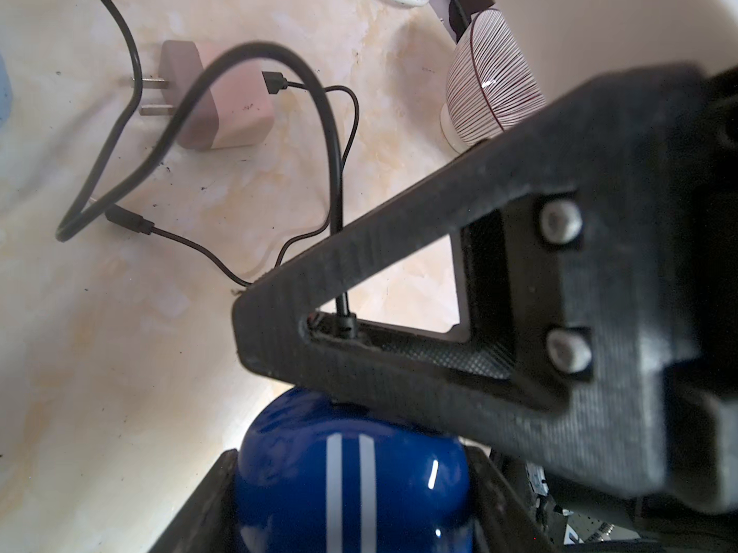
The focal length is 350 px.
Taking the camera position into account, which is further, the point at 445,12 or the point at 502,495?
the point at 445,12

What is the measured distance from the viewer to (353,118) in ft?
0.829

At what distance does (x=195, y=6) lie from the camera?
0.642 feet

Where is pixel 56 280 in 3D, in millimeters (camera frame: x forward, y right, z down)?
(134, -129, 2)

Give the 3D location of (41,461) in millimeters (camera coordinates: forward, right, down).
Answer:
(121, -123, 65)

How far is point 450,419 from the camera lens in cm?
7.1

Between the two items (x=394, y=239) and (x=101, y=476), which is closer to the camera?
(x=394, y=239)

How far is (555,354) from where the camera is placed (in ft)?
0.227

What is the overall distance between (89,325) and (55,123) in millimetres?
85

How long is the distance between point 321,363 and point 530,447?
0.042m

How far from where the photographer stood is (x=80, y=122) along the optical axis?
15.0 centimetres

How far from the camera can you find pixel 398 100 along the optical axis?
0.286 m

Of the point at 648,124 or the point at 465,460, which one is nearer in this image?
the point at 648,124

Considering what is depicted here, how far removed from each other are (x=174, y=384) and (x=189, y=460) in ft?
0.106

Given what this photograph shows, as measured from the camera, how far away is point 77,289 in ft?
0.451

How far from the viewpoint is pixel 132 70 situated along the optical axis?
16.8 cm

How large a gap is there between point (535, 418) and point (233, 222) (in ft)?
0.540

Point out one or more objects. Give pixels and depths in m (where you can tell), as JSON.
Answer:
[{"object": "blue electric shaver", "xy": [349, 495], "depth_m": 0.067}, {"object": "black cable", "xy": [335, 154]}]
